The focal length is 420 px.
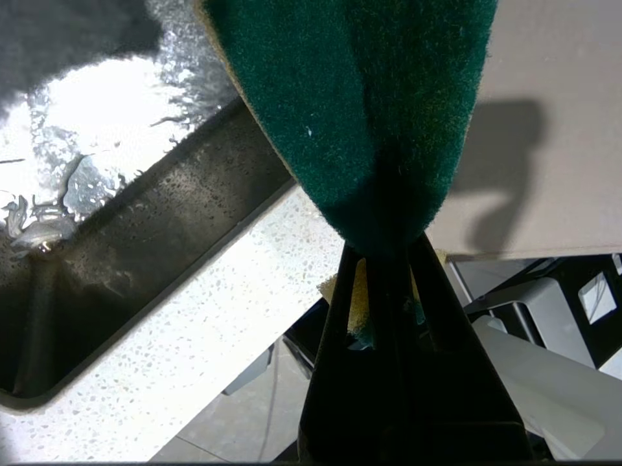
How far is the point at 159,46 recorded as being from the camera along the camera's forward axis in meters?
0.46

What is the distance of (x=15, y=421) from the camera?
0.964 feet

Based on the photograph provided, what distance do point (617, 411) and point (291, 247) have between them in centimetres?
25.9

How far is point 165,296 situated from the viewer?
1.028 feet

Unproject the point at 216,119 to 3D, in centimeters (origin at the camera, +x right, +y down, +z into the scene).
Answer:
(-10.6, -12.9, 49.4)

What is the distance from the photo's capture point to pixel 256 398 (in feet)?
5.06

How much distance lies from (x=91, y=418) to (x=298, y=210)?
0.698 ft

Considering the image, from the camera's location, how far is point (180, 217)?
1.666ft

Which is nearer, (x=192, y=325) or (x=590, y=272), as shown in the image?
(x=192, y=325)

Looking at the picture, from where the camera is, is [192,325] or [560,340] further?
[560,340]

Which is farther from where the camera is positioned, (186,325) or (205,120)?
(205,120)

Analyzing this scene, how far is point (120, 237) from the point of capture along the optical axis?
0.49 metres

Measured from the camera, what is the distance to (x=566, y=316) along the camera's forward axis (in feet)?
1.54

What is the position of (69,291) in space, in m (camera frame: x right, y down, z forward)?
(-0.250, 0.062, 0.460)

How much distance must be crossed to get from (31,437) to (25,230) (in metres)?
0.23

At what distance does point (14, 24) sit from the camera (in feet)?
1.36

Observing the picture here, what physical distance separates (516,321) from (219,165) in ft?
1.26

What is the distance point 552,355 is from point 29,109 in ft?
1.77

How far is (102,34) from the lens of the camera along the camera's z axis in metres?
0.44

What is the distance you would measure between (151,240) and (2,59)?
216 millimetres

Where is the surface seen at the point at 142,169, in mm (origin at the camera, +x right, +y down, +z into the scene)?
(-184, -69, 482)
